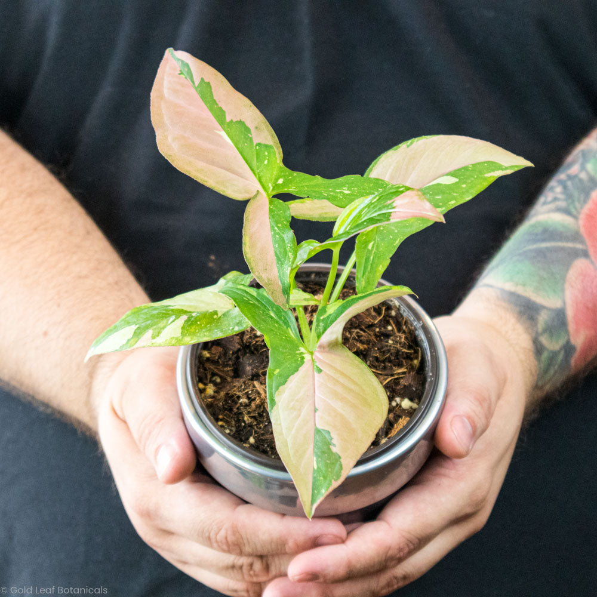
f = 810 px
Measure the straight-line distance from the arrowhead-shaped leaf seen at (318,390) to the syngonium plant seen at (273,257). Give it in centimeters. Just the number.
5.8
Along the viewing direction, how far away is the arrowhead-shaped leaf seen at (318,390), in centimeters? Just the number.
33.5
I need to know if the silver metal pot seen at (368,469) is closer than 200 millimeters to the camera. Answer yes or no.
no
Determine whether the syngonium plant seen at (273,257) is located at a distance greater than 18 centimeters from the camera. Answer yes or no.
yes
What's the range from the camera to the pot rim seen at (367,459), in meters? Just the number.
0.368
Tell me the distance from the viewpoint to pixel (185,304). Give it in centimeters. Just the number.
37.2
